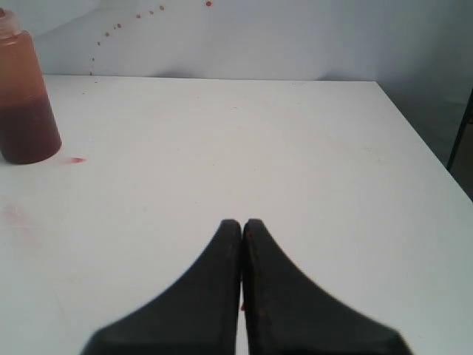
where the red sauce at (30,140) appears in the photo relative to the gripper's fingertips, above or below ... Above.
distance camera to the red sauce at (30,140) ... 44 cm.
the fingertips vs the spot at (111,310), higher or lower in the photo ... Higher.
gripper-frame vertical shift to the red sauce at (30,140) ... Down by 6 cm.
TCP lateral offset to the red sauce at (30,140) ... Left by 25 cm.
